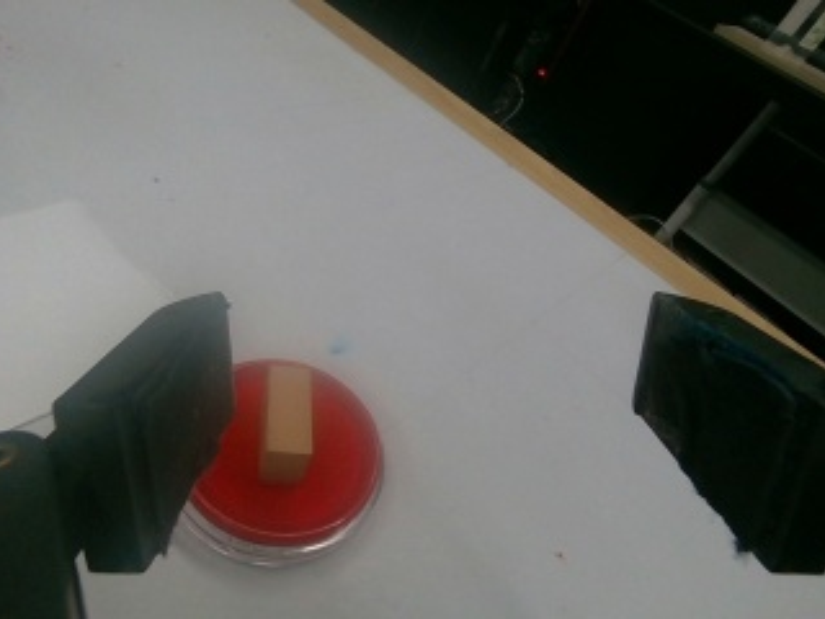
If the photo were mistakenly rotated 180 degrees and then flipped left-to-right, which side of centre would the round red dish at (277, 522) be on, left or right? left
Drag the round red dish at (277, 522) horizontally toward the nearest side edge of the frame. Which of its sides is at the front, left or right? left
